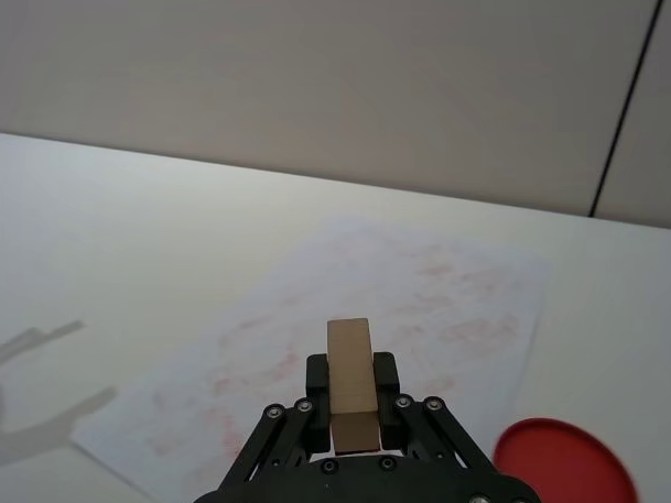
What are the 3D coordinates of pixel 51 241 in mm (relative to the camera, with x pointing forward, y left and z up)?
(430, 283, 10)

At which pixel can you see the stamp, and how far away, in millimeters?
[352, 379], 163 millimeters

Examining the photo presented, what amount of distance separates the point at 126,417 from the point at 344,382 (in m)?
0.16

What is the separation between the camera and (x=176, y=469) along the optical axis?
226 mm

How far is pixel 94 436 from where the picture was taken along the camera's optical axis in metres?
0.24

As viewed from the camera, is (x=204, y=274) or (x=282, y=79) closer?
(x=204, y=274)

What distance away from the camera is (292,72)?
469mm

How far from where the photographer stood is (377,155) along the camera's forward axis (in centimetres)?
48.3

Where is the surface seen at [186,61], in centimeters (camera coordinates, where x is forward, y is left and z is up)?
(51.4, 17.6, 22.6)

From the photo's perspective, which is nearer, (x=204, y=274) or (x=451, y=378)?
(x=451, y=378)

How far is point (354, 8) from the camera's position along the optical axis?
1.339 feet

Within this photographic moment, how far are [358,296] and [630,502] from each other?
7.91 inches

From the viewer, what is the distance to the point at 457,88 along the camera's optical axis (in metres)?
0.41

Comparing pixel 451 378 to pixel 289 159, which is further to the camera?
pixel 289 159

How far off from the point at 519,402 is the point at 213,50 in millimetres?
468

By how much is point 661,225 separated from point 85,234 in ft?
1.84

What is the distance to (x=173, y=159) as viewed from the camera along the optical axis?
60.3 cm

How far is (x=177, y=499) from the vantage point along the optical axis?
0.21 metres
